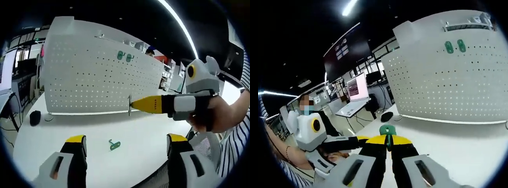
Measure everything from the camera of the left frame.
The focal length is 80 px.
Prompt: Measure how far the loose green hook located at <113, 145> and the white pegboard located at <97, 74> are from each other. Give it in m. Round it.
Response: around 0.30 metres

Prompt: What is the distance between the camera and the loose green hook located at <113, 145>? Give it in m. Round it.
Response: around 0.24 metres

Prompt: What is the Euclidean distance between point <118, 29> and point <141, 69>? Give it in m. Round it.
Response: around 3.02 metres

Prompt: Is point <142, 101> nearer to the camera than the white pegboard located at <97, 74>, or the other way round?
Response: point <142, 101>

Prompt: Looking at this photo, what's the depth of point <141, 69>? Give it in m. Round it.
Response: around 0.46 metres

Prompt: Depth reading at point <154, 77>? Give it in m. Round it.
Response: around 0.54 metres

Prompt: Looking at this photo, is point <118, 29> or point <79, 126> farther from where the picture was taken?
Response: point <118, 29>

Prompt: Taking point <134, 105> as the closer one, how much farther is point <61, 114>? Give it in m. Round it.
Response: around 0.19 metres

